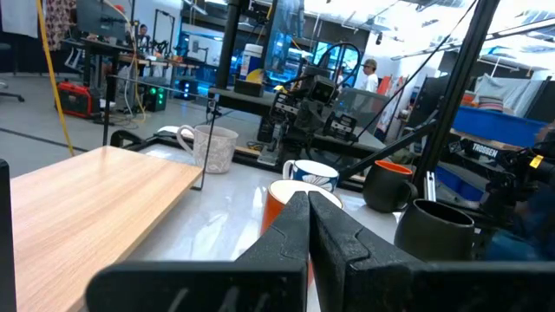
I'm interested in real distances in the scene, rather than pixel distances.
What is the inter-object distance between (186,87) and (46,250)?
4.886 metres

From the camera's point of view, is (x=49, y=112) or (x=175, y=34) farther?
(x=175, y=34)

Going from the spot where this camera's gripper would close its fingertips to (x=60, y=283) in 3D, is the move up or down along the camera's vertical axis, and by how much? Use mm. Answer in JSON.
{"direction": "down", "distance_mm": 85}

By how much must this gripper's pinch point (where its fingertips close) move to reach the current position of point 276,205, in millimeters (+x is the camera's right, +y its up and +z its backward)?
(-14, -34, -209)

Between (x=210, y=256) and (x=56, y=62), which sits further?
(x=56, y=62)

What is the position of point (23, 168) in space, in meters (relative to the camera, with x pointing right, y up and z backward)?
(-1.873, -0.070, -2.031)

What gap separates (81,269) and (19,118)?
148.74 inches

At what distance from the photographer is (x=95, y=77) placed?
12.180ft

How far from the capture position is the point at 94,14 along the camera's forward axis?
356.1cm

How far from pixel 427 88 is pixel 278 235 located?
471.4 cm

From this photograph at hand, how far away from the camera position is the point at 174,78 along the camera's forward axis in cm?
457.3

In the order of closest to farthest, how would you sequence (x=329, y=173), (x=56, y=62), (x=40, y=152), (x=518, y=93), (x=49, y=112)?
(x=329, y=173) < (x=40, y=152) < (x=518, y=93) < (x=49, y=112) < (x=56, y=62)

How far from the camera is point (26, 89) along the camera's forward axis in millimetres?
4097

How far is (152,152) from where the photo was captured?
69.5cm

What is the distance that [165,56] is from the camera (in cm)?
448.0

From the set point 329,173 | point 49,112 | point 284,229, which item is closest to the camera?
point 284,229

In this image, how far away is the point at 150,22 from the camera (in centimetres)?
436.6

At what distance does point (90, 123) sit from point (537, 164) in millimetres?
3979

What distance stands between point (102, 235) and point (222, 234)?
0.173 meters

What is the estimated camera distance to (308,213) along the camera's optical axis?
0.275 feet

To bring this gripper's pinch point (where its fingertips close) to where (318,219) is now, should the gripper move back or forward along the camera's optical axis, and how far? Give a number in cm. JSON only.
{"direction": "back", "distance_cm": 2.9}

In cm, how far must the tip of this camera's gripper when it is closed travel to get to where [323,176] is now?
38.2

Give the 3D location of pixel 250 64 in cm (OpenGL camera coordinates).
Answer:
(-13.0, 41.4, -122.9)

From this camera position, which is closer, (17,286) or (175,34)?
(17,286)

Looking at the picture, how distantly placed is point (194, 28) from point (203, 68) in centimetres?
65.8

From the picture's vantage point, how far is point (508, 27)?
12.505ft

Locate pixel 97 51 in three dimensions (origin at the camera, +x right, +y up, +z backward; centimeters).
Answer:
(-238.4, 140.6, -363.3)
